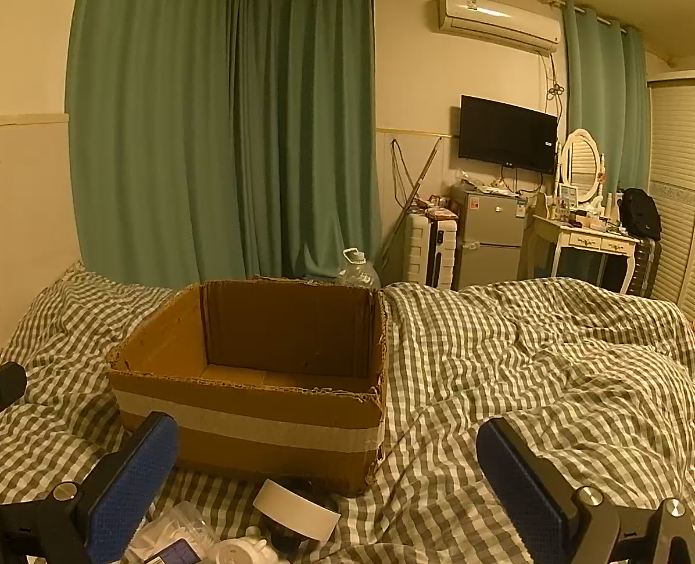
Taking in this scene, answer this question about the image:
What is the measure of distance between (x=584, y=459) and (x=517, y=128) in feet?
7.57

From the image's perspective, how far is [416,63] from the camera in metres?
2.01

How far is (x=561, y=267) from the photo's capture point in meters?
2.09

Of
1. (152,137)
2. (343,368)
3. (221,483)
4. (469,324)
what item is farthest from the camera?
(152,137)

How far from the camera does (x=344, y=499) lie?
0.31 meters

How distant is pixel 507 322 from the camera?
0.65 m

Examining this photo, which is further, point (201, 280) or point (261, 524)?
point (201, 280)

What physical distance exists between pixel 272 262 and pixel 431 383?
210.5 centimetres

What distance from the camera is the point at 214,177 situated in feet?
6.09

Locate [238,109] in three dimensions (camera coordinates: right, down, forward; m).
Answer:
(-0.696, -1.154, 2.093)

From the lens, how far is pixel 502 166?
7.079 ft

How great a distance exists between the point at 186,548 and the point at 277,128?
2.37 metres

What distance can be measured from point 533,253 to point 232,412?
2.33 metres

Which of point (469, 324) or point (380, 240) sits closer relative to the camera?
point (469, 324)

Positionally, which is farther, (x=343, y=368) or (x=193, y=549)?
(x=343, y=368)

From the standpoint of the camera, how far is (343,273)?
184.1 centimetres

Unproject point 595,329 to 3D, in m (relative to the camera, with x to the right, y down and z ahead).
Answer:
(0.500, 0.083, 0.589)

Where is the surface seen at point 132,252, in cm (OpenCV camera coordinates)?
(-79.9, -12.8, 116.5)

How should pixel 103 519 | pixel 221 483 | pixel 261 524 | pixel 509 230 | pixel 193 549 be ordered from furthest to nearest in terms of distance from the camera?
pixel 509 230 > pixel 221 483 > pixel 261 524 > pixel 193 549 > pixel 103 519

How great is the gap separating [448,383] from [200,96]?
1.78m

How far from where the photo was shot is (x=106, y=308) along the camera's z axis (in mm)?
573

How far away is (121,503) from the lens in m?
0.06

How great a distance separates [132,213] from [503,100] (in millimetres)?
2254
